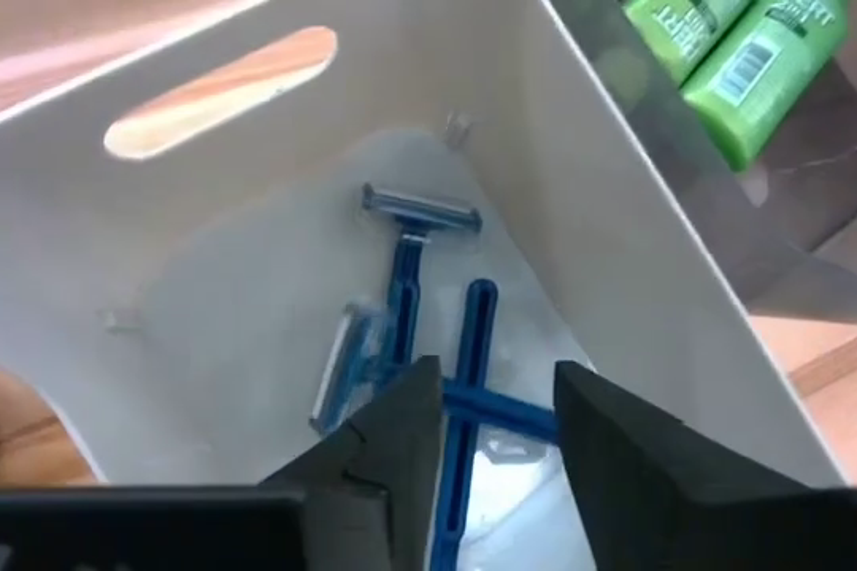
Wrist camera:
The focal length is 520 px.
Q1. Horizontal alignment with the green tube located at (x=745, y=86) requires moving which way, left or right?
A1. right

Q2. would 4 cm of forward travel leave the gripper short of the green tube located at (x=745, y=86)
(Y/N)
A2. Y

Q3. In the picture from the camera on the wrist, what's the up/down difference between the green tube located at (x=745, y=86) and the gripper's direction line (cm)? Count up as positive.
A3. 6.2

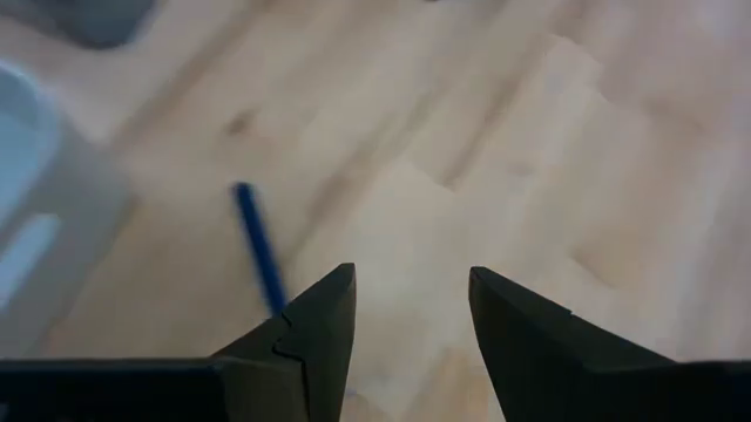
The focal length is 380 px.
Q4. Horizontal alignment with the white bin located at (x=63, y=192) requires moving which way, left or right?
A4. left

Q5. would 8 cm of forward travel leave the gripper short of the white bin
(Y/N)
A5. N

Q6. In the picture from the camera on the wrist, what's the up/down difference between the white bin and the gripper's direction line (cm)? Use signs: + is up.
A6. 1.2

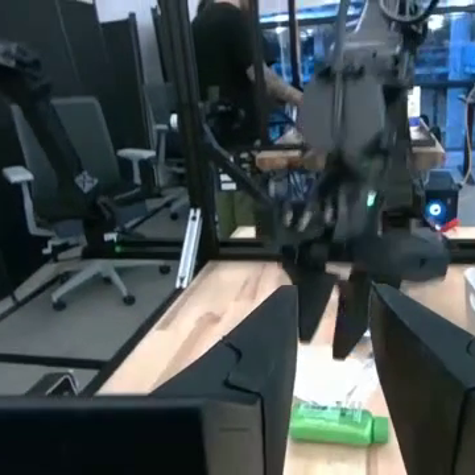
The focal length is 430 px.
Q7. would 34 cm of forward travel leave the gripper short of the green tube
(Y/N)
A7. N

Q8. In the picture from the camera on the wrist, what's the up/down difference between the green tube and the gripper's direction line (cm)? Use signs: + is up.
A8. -25.7

